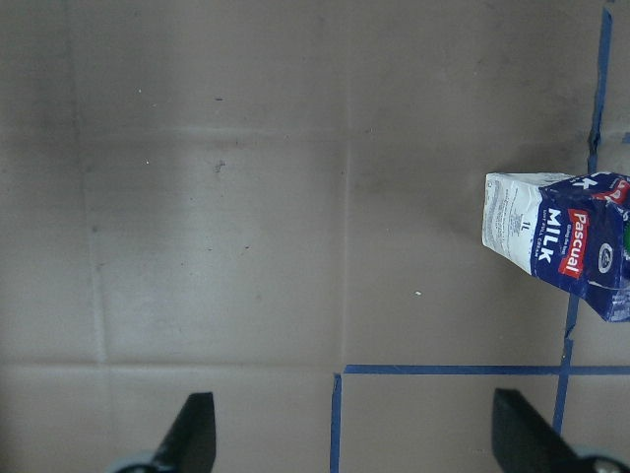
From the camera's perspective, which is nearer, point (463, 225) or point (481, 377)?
point (463, 225)

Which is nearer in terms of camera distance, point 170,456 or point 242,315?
point 170,456

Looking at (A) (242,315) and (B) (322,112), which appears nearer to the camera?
(B) (322,112)

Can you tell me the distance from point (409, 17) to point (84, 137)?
1.038ft

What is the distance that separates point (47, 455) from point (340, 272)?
1.247 ft

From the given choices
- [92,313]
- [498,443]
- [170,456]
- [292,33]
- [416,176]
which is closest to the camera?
[170,456]

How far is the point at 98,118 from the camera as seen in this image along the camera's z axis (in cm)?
42.2

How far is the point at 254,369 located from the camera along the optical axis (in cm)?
47.6

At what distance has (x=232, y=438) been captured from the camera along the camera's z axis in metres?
0.493

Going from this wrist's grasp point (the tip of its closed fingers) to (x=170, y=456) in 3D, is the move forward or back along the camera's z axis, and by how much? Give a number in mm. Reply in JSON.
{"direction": "back", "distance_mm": 49}

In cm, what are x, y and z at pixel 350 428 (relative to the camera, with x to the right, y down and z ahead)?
(3.7, 20.4, 49.0)

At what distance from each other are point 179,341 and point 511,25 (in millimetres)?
436

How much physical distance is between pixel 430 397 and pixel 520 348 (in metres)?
0.106

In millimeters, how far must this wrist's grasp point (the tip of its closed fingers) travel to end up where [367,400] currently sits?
345

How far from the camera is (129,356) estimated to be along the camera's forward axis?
47.2 cm

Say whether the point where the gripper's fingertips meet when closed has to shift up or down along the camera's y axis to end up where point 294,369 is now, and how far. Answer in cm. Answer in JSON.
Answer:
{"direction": "down", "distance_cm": 7.8}

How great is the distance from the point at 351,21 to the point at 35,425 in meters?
0.523

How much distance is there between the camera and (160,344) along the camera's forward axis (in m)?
0.470

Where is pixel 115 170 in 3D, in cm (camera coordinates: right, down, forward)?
(-19.0, -6.4, 43.2)

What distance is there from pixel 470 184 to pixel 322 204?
14.2cm

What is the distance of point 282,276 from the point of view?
45.4 cm

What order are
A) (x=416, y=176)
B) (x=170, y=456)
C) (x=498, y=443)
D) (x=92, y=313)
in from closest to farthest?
(x=170, y=456) → (x=498, y=443) → (x=416, y=176) → (x=92, y=313)

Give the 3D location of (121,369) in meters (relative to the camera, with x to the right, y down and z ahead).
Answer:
(-0.203, 0.136, 0.475)

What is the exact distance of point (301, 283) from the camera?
45.6cm

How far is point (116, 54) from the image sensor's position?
41.0 centimetres

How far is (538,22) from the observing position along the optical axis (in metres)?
0.404

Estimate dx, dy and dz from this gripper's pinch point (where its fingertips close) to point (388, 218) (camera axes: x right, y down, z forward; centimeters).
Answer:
(5.7, -7.7, 28.1)
